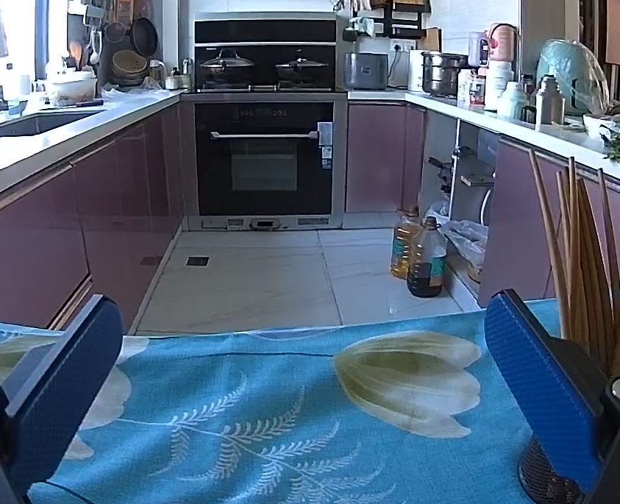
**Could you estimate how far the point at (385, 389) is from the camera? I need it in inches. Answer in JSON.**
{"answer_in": 13.8}

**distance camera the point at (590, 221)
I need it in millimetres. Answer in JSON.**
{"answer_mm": 255}

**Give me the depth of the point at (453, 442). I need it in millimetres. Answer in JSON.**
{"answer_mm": 294}

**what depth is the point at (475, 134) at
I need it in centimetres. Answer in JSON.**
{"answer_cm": 165.4}

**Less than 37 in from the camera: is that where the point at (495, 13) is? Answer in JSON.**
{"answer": false}

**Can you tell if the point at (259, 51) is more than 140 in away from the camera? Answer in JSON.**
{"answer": false}

